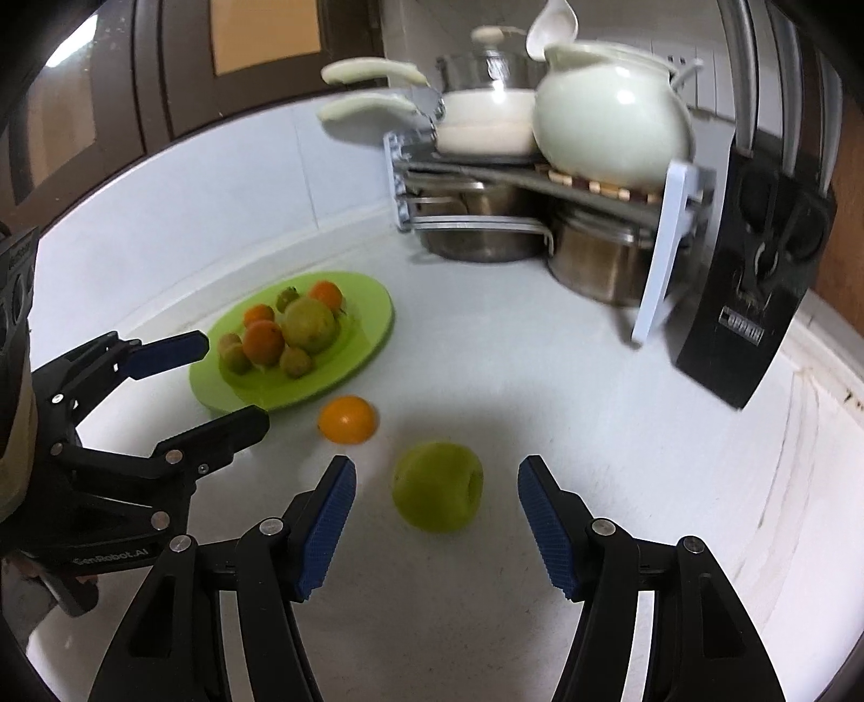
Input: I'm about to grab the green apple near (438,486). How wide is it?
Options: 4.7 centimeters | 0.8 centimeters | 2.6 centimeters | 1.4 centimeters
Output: 4.7 centimeters
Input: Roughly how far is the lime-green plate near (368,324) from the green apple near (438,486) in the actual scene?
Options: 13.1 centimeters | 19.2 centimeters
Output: 19.2 centimeters
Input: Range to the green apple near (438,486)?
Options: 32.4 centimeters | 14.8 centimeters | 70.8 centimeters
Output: 14.8 centimeters
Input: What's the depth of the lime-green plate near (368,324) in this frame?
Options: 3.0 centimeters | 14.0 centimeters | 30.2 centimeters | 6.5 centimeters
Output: 30.2 centimeters
